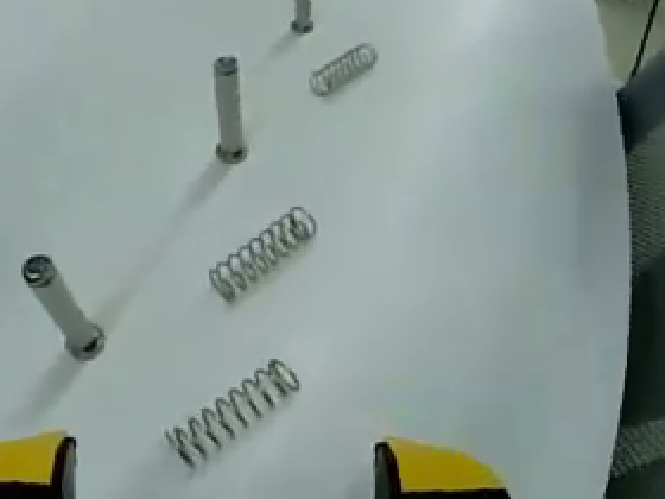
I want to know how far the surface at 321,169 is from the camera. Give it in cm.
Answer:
25.9cm
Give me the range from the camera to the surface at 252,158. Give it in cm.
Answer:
25.9cm
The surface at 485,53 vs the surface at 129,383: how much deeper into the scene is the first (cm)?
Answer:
16.3cm
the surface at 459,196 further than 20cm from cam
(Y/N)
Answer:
Y
